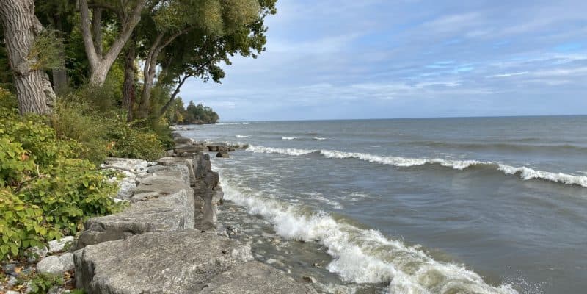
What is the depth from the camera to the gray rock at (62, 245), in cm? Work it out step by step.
Edges: (47, 246), (75, 238)
Real size across the view ≈ 31.1 cm
Size in pixels = √((75 - 47)² + (246 - 238)²) = 29 px
Focal length ≈ 380 px
Depth = focal length · real size / size in pixels = 380 · 31.1 / 29 = 407.5 cm
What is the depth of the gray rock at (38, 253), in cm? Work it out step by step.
Edges: (26, 253), (47, 253)
Real size across the view ≈ 21.9 cm
Size in pixels = 47 - 26 = 21 px
Depth = focal length · real size / size in pixels = 380 · 21.9 / 21 = 396.3 cm
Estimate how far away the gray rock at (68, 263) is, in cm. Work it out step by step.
Edges: (67, 252), (67, 271)
Real size across the view ≈ 18.0 cm
Size in pixels = 271 - 252 = 19 px
Depth = focal length · real size / size in pixels = 380 · 18.0 / 19 = 360.0 cm
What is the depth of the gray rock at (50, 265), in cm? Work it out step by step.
Edges: (36, 265), (63, 265)
Real size across the view ≈ 25.6 cm
Size in pixels = 63 - 36 = 27 px
Depth = focal length · real size / size in pixels = 380 · 25.6 / 27 = 360.3 cm
